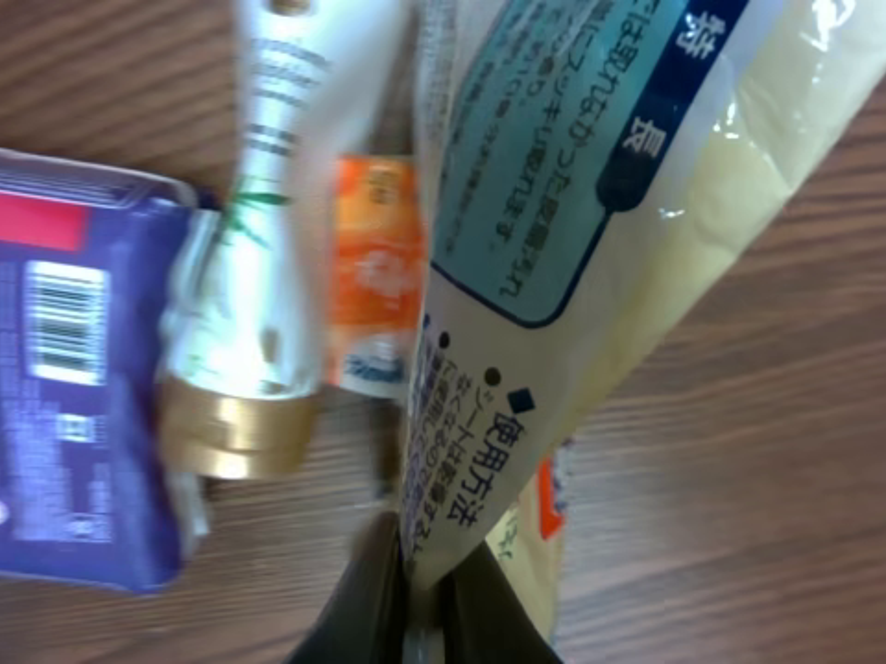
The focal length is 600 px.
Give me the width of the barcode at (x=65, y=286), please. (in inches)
0.8 in

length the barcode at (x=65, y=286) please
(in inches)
1.3 in

